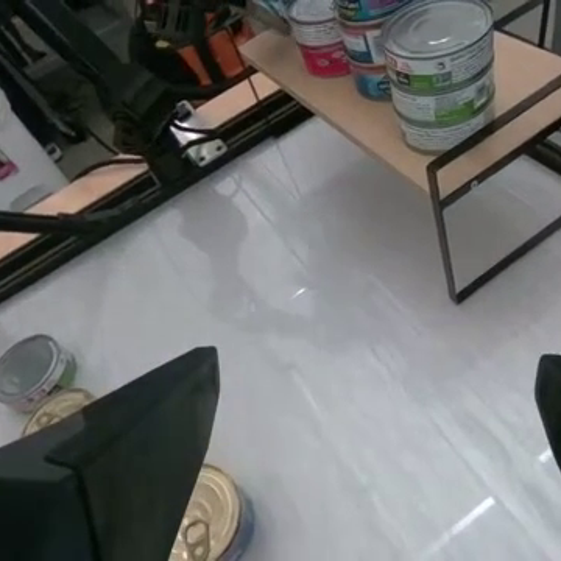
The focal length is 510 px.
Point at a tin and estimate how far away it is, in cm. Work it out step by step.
Pixel: (64, 398)
Endpoints: (26, 422), (87, 391)
Apparent size = √((87 − 26)² + (422 − 391)²) = 68 px
Actual size ≈ 7.0 cm
Depth = focal length × actual size / apparent size = 510 × 7.0 / 68 = 52.5 cm
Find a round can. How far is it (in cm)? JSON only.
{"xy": [33, 371], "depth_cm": 56.6}
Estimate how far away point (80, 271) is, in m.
0.702
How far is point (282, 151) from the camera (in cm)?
74.3
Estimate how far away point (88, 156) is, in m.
2.528
